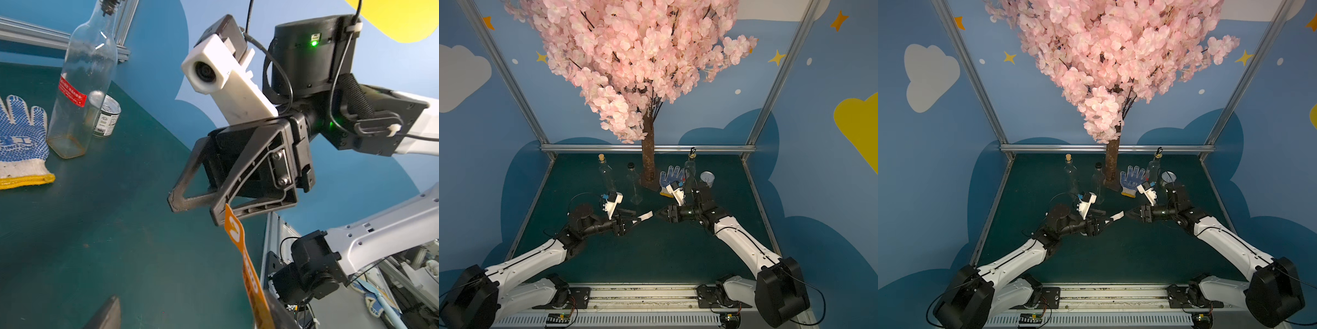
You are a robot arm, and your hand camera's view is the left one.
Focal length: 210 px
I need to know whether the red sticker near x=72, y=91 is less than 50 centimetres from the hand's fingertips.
Yes
